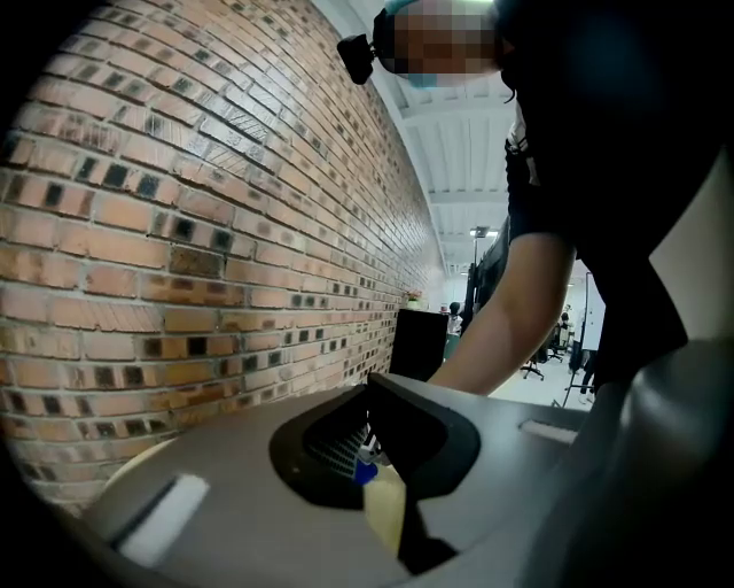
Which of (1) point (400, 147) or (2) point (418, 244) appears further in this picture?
(2) point (418, 244)

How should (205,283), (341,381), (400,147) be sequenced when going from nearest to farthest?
1. (205,283)
2. (341,381)
3. (400,147)

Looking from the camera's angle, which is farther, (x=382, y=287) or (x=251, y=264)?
(x=382, y=287)

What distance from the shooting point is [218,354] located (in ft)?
1.070

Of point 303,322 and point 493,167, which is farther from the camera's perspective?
point 493,167

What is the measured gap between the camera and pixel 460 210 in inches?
112.84

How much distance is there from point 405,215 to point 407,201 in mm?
165

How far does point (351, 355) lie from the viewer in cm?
88.4

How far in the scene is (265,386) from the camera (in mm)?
444

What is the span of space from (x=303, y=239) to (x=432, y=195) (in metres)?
2.819

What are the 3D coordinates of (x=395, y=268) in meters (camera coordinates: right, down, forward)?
(0.215, -0.180, 1.328)

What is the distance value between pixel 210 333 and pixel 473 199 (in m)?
3.285

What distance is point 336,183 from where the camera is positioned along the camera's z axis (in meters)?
0.629

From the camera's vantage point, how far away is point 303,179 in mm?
488

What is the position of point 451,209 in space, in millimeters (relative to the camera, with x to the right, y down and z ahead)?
(1570, -1532, 2890)

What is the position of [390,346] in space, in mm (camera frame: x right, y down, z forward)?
(200, 478, 1457)

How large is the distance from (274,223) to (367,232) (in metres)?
0.549

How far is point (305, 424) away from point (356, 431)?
0.045m

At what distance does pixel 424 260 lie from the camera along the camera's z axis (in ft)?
7.669

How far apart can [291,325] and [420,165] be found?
2.563m

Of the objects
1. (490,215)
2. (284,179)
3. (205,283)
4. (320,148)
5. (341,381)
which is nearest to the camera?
(205,283)

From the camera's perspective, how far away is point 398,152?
1172 millimetres

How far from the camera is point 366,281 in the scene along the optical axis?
0.952m
